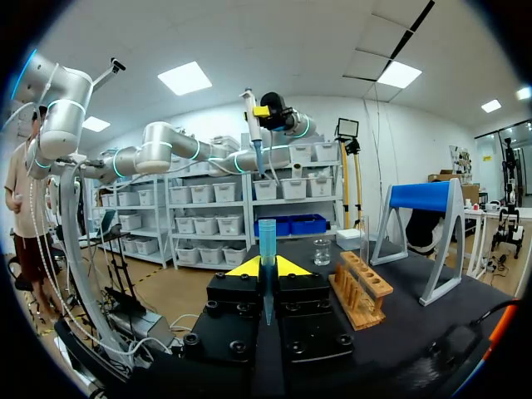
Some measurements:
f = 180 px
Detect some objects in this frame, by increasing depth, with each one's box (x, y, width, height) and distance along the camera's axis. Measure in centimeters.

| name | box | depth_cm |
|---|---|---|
| wooden test tube rack | [329, 252, 64, 78] | 31.2 |
| blue plastic bin | [288, 214, 39, 20] | 196.6 |
| white storage bin | [281, 178, 26, 22] | 197.5 |
| blue plastic bin | [254, 216, 36, 21] | 199.8 |
| white storage bin | [308, 176, 24, 21] | 200.6 |
| white storage bin | [315, 142, 23, 19] | 200.9 |
| white storage bin | [289, 145, 23, 19] | 207.9 |
| white storage bin | [216, 215, 27, 20] | 208.5 |
| white storage bin | [254, 180, 23, 20] | 209.6 |
| white storage bin | [176, 248, 24, 17] | 210.3 |
| white storage bin | [223, 247, 24, 20] | 211.9 |
| white storage bin | [193, 217, 25, 18] | 213.0 |
| white storage bin | [213, 182, 23, 21] | 213.7 |
| white storage bin | [200, 247, 23, 18] | 214.2 |
| white storage bin | [190, 185, 24, 19] | 217.8 |
| white storage bin | [169, 186, 22, 18] | 218.0 |
| white storage bin | [118, 192, 22, 14] | 221.7 |
| white storage bin | [175, 217, 20, 17] | 221.9 |
| white storage bin | [135, 238, 23, 17] | 232.0 |
| white storage bin | [119, 214, 23, 17] | 232.7 |

